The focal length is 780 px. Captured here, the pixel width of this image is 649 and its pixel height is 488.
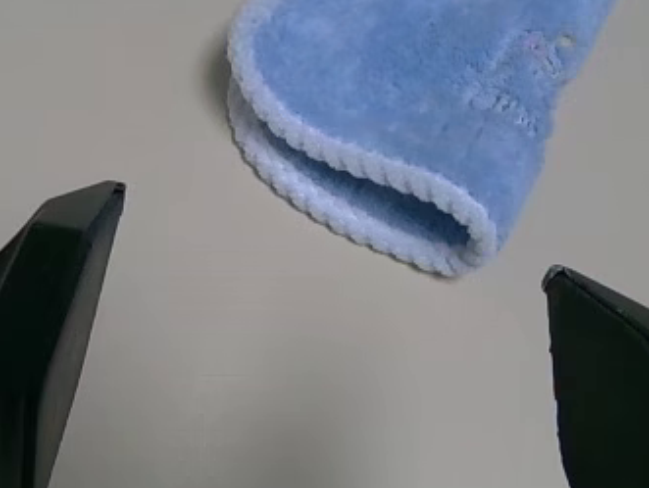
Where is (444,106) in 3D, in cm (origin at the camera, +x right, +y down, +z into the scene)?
(3.5, -4.0, 22.7)

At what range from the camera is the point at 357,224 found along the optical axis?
0.218 m

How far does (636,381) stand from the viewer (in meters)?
0.099

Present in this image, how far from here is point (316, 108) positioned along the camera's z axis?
21.6 cm

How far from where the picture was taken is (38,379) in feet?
0.257

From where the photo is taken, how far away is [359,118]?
21.8 centimetres

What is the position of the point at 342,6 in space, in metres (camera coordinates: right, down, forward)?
(0.005, -0.074, 0.239)

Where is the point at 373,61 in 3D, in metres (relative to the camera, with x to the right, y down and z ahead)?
(0.015, -0.055, 0.233)

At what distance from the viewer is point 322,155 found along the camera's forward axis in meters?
0.210

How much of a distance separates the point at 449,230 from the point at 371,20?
0.072m

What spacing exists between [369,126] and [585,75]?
9.2cm

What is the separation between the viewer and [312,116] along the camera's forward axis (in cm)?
21.3

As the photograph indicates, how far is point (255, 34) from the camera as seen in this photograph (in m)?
0.219

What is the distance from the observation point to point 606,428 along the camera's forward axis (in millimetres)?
104
